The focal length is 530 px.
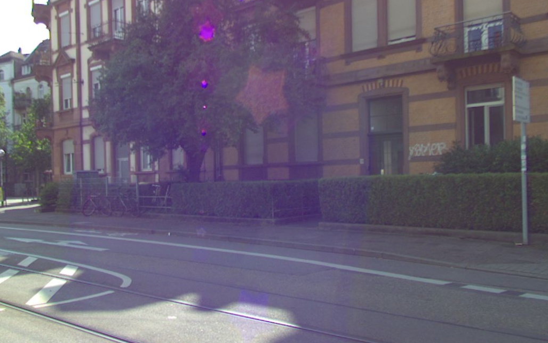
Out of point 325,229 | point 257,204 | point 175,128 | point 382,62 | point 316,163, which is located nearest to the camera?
point 325,229

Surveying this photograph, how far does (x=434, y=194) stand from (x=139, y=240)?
6.94 m

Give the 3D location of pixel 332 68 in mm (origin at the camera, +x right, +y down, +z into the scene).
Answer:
(2031, -3588, 19739)

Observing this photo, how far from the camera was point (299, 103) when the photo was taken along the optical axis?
52.8 feet

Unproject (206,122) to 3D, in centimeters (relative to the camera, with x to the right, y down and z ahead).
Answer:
(-194, -137, 1519)

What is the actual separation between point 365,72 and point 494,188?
28.5 ft

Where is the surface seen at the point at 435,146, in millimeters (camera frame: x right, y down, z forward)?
(4963, -769, 17601)

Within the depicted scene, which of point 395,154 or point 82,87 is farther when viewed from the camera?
point 82,87

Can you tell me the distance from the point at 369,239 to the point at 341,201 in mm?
1644

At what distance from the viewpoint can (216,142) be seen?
1899 centimetres

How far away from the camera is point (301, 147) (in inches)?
817

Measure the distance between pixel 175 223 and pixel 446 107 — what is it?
9141 mm

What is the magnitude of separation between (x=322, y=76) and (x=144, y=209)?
26.2 ft

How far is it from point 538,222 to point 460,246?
4.75ft

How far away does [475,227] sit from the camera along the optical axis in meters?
11.6

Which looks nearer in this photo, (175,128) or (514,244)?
(514,244)

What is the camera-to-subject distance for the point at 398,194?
1237 cm

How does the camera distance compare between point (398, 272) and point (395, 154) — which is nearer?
point (398, 272)

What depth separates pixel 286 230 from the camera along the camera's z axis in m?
14.0

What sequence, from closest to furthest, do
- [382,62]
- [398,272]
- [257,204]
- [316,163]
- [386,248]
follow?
1. [398,272]
2. [386,248]
3. [257,204]
4. [382,62]
5. [316,163]

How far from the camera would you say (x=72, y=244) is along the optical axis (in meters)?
12.4

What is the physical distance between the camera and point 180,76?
55.8ft

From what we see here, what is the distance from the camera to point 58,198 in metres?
23.1
